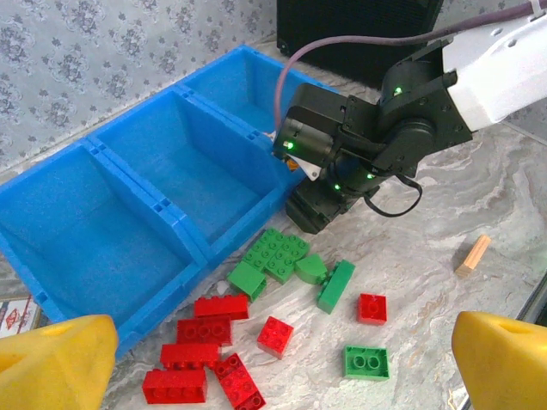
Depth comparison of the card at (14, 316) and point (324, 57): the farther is point (324, 57).
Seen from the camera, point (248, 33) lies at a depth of 794 millimetres.
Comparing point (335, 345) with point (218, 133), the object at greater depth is point (218, 133).
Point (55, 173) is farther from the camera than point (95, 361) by 358 millimetres.
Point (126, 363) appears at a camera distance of 397 millimetres.
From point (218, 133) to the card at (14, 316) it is 348 millimetres.
